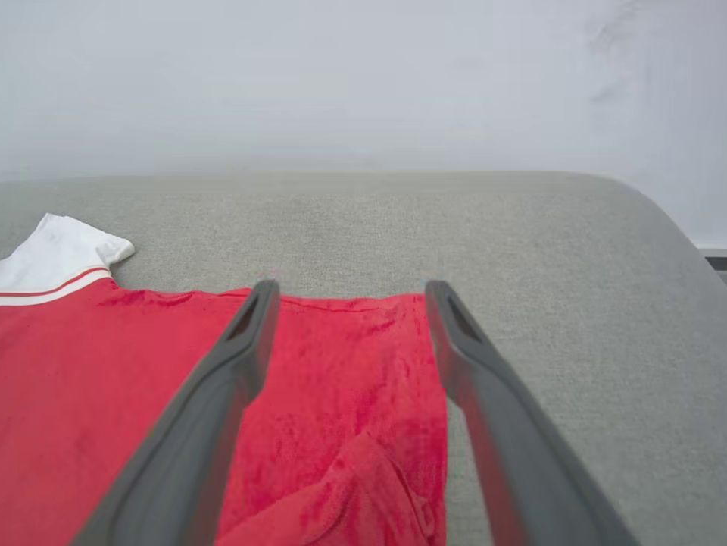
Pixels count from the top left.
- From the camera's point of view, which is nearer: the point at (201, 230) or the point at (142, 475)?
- the point at (142, 475)
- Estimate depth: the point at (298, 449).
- ~22.2 centimeters
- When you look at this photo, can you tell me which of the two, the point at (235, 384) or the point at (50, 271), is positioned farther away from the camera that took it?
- the point at (50, 271)
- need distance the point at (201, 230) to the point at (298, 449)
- ~24.7 centimeters
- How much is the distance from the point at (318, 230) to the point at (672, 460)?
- ~31.3 centimeters
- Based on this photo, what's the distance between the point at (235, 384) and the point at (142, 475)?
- ~2.2 centimeters
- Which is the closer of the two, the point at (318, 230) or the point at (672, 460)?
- the point at (672, 460)
